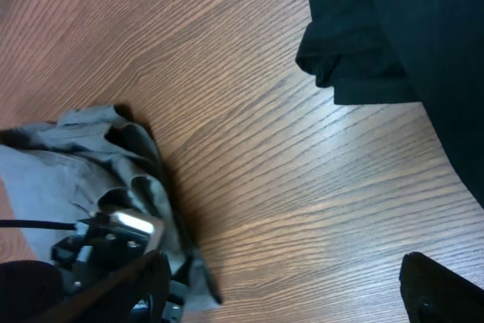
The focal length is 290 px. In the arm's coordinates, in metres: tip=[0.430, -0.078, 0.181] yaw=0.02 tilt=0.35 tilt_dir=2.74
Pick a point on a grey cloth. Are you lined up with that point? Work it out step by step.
Grey cloth: at (82, 166)
Spot straight below the gripper: (350, 143)
Error right in the picture ≈ -0.265 m
Error up in the picture ≈ -0.032 m
Picture right, in the arm's axes = (cos(yaw), sin(yaw)) = (cos(0.02), sin(0.02)) = (1.000, 0.020)
Picture up, in the arm's axes = (-sin(yaw), cos(yaw)) = (-0.020, 1.000)
Move = error right × picture right + error up × picture up = -0.265 × (1.000, 0.020) + (-0.032) × (-0.020, 1.000) = (-0.264, -0.037) m
Target = tip + move = (0.430, -0.078) + (-0.264, -0.037) = (0.166, -0.115) m
Length of the move = √((-0.264)² + (-0.037)²) = 0.267 m
Lined up (within 0.02 m)? 0.267 ≥ 0.02, so no
